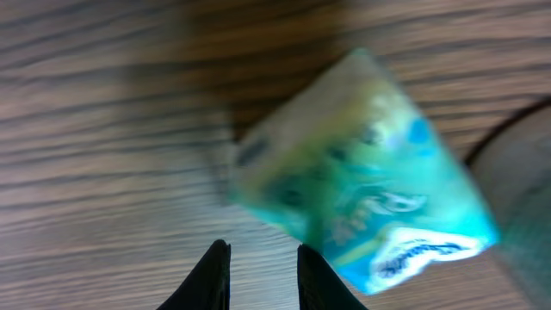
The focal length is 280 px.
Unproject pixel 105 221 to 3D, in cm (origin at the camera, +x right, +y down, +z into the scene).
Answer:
(-6.5, 2.6, 10.8)

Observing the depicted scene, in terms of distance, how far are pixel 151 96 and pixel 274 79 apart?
0.119ft

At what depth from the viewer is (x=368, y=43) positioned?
0.08m

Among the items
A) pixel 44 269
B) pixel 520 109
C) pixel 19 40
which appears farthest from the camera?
pixel 44 269

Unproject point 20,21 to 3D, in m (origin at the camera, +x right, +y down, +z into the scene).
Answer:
(-0.063, -0.033, 0.069)

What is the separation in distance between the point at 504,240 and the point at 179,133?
108mm

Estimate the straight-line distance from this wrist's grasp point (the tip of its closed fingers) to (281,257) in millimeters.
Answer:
35

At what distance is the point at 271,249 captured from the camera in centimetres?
12.4

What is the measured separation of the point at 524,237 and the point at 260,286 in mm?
108

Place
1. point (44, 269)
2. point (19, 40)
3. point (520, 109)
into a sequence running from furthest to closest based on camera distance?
point (44, 269) > point (520, 109) > point (19, 40)

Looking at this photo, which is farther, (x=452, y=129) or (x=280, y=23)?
(x=452, y=129)

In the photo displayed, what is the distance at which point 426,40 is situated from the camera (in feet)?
0.26

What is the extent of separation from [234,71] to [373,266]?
0.244 ft

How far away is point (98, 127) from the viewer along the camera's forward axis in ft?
0.28

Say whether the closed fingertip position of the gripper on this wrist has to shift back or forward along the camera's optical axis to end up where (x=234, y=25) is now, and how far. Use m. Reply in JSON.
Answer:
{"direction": "back", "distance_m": 0.021}

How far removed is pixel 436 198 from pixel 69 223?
130mm

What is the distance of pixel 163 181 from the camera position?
99mm

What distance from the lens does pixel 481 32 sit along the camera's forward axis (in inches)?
3.10

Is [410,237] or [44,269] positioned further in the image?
[44,269]

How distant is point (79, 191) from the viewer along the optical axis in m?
0.10

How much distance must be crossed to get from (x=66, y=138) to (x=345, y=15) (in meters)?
0.09

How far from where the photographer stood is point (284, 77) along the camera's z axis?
82 mm

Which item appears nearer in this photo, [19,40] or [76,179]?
[19,40]

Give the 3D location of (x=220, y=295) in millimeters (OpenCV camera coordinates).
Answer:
(-14, 39, 76)

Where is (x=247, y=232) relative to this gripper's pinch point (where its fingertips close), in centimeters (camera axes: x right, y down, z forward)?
(-1.0, -0.2, 2.2)

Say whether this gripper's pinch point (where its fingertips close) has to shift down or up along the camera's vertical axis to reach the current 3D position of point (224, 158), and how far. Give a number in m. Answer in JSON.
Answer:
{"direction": "up", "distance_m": 0.033}

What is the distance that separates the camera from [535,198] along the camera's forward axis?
3.03 inches
